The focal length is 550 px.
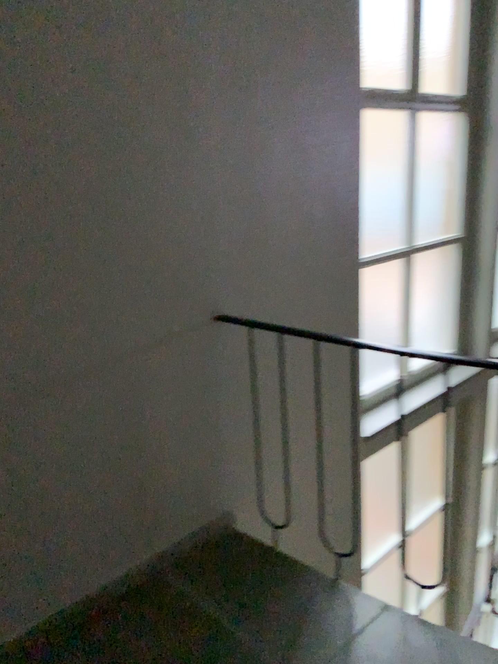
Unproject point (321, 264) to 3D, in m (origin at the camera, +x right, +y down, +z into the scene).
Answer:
(0.33, -0.27, 2.48)

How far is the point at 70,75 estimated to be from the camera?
1.57m

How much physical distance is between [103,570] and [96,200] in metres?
1.26

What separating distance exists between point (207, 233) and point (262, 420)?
0.84m

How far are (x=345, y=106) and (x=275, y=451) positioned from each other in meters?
1.54

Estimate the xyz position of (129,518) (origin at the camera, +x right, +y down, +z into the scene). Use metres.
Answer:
(-0.42, 0.69, 1.97)

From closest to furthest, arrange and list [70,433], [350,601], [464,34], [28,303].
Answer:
[28,303] < [70,433] < [350,601] < [464,34]

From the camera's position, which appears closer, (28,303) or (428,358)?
(28,303)

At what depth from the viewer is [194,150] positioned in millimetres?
1908

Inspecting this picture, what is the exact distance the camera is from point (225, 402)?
2205 millimetres

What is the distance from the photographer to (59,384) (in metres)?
1.70

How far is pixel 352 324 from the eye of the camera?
2.70 metres

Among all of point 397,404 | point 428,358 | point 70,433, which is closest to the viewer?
point 70,433

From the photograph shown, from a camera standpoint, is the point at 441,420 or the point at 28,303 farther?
the point at 441,420

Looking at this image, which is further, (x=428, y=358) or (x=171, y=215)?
(x=428, y=358)

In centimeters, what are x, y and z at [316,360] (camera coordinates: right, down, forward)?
(25, 13, 202)

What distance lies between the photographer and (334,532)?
86.7 inches

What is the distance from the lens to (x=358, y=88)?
2.46m

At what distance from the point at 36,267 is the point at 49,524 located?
82 cm

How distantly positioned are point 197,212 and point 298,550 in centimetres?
155

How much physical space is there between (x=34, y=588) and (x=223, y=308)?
113cm

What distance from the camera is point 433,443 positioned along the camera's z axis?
13.9 feet

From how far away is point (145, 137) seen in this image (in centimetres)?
177
